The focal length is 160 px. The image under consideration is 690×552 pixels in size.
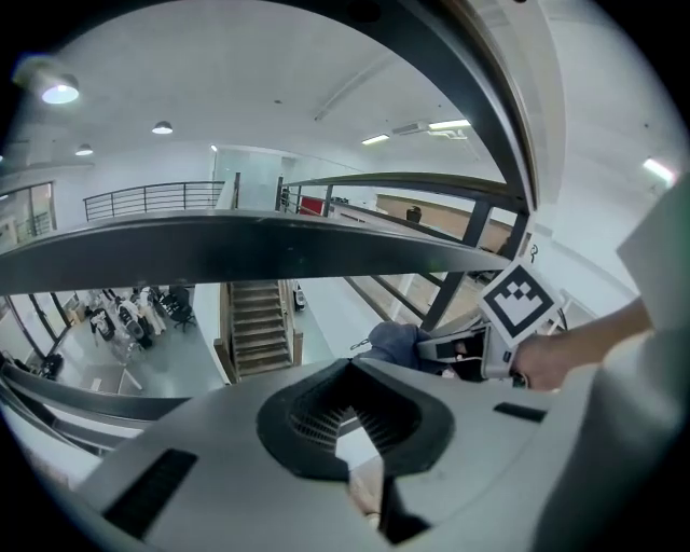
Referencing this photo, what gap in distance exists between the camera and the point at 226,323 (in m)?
3.04

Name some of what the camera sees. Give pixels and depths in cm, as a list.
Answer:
- cloth [394,343]: 24.3 cm

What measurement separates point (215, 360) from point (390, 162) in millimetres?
7944

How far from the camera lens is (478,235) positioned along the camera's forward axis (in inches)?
19.06

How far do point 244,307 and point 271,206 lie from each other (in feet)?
15.78

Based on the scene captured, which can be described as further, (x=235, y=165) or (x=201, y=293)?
(x=235, y=165)

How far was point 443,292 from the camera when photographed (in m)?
0.61

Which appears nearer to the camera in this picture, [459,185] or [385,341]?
[385,341]

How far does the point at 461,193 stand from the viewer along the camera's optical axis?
51.4cm

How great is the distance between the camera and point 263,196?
6103 mm

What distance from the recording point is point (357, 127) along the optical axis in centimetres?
440.6

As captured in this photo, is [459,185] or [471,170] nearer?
[459,185]

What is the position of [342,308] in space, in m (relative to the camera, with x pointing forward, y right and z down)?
(1.245, -0.053, 0.246)

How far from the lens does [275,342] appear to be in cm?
358.0

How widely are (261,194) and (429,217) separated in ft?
21.76

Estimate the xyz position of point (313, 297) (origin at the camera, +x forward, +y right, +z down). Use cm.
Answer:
(177.3, -39.9, 22.1)

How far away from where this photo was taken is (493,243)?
10.154ft

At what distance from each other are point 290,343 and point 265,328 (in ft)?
2.35
